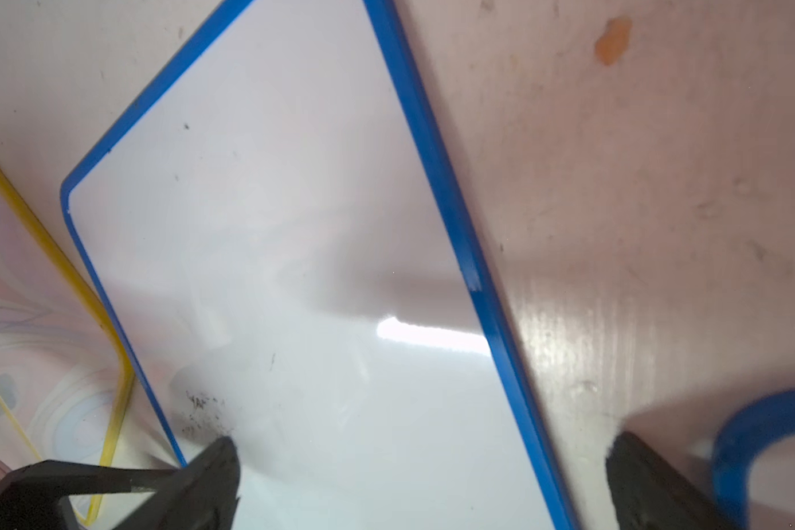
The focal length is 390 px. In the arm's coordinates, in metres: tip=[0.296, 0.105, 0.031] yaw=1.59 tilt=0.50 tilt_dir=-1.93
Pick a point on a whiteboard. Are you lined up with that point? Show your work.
Whiteboard: at (284, 221)
Spot straight below the gripper: (473, 389)
Error right in the image ≈ -0.069 m
Error up in the image ≈ 0.042 m
Image right, in the arm's axes = (cos(yaw), sin(yaw)) = (cos(1.59), sin(1.59)) = (-0.019, 1.000)
Image up, in the arm's axes = (-sin(yaw), cos(yaw)) = (-1.000, -0.019)
Move = error right × image right + error up × image up = -0.069 × (-0.019, 1.000) + 0.042 × (-1.000, -0.019) = (-0.041, -0.070) m
Goal = tip + move = (0.296, 0.105) + (-0.041, -0.070) = (0.255, 0.035) m
Distance to move = √((-0.041)² + (-0.070)²) = 0.081 m
Lined up (within 0.02 m)? 0.081 ≥ 0.02, so no
